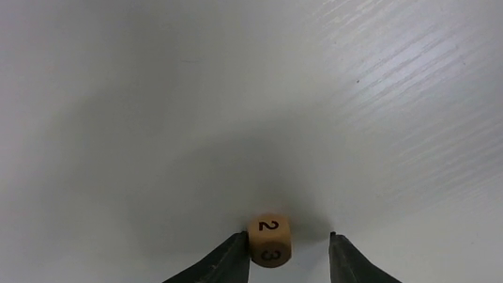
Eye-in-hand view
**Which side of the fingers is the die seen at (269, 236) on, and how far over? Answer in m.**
left 0.006 meters

